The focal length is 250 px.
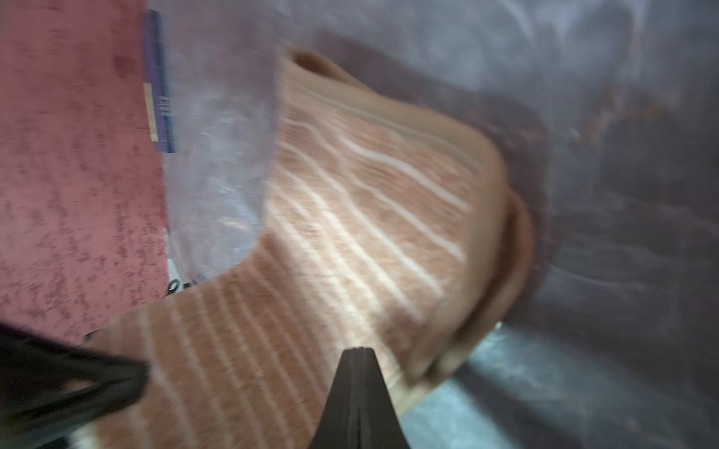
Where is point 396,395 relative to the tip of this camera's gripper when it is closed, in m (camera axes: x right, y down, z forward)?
(0.017, 0.018, 0.011)

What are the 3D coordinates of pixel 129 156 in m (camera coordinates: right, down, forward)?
(-0.456, -0.120, 0.507)

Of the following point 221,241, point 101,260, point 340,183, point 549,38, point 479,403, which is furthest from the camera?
point 101,260

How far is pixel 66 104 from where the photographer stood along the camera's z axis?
429mm

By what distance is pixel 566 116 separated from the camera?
60 mm

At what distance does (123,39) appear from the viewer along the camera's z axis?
446 millimetres

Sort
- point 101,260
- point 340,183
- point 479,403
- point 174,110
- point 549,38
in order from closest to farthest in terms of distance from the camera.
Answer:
point 549,38 < point 479,403 < point 340,183 < point 174,110 < point 101,260

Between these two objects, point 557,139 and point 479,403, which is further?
point 479,403

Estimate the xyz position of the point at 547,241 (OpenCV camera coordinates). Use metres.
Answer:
(0.051, 0.005, 0.066)

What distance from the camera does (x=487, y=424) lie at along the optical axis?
0.084m

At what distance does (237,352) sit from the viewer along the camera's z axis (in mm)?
131

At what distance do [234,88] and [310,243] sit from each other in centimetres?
14.0

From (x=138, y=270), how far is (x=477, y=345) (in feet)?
2.462

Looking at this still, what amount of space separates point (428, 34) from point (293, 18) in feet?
0.285

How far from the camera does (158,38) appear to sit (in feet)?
1.200

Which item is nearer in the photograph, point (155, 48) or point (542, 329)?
point (542, 329)

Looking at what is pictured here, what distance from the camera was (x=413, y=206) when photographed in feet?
0.305

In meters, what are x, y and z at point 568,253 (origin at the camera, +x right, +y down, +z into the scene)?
(0.054, 0.008, 0.063)

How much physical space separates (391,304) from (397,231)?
0.029 m

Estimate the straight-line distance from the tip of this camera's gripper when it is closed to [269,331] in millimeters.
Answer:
69

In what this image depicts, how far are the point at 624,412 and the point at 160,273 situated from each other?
789 millimetres

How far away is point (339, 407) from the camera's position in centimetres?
6.7

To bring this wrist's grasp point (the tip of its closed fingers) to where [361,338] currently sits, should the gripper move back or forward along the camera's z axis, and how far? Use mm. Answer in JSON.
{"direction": "forward", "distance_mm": 25}

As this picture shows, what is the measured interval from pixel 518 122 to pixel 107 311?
0.823 metres

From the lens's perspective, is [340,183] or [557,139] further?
[340,183]

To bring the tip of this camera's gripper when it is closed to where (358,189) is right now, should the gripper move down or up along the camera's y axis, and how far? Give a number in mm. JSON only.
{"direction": "up", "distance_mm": 63}

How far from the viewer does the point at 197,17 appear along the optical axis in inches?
9.42
